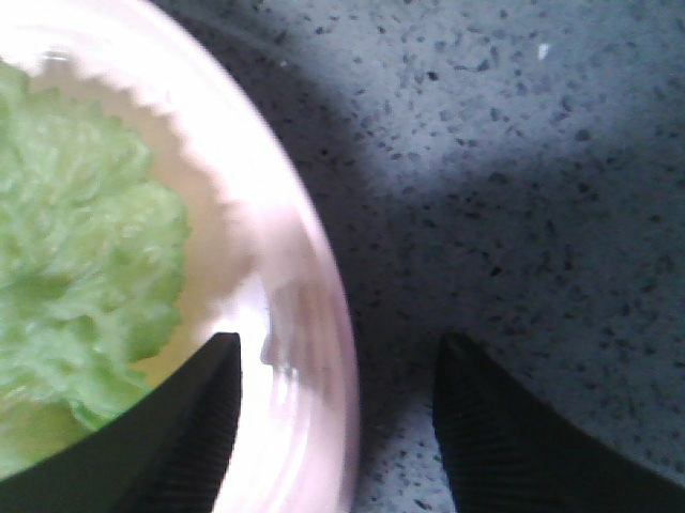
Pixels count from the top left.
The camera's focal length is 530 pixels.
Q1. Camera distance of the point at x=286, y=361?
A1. 13.5 centimeters.

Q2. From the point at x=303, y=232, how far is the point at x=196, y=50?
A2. 4.9 centimeters.

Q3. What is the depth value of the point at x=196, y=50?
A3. 12.4 centimeters.

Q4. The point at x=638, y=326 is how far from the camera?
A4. 12.0 centimeters.

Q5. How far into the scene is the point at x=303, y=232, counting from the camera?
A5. 12.4 centimeters.

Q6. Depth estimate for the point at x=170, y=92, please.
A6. 13.2 centimeters.

